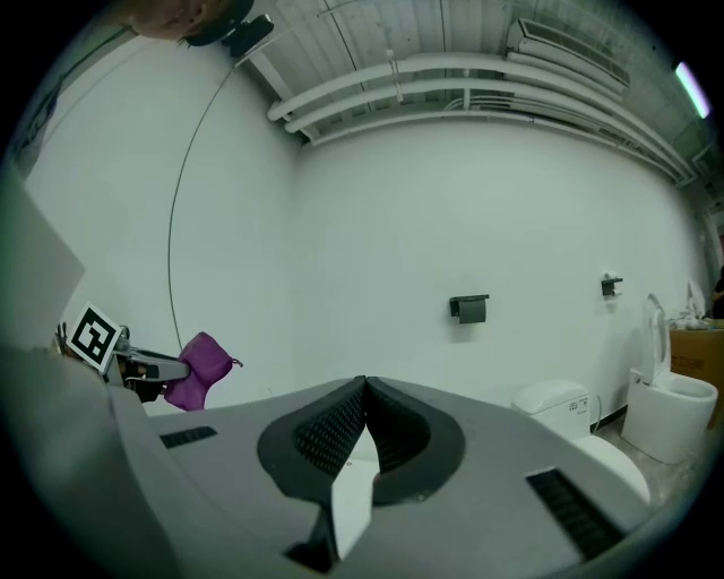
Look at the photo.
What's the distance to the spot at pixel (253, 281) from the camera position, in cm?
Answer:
93.8 cm from the camera.
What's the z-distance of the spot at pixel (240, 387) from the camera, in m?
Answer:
Roughly 0.749 m.
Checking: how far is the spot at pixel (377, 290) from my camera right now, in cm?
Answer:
Around 100.9 cm.
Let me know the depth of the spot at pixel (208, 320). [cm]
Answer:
That's 64.9 cm.
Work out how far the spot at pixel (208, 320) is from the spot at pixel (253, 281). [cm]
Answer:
Somewhere around 36.3 cm.
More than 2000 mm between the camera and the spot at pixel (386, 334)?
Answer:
No.
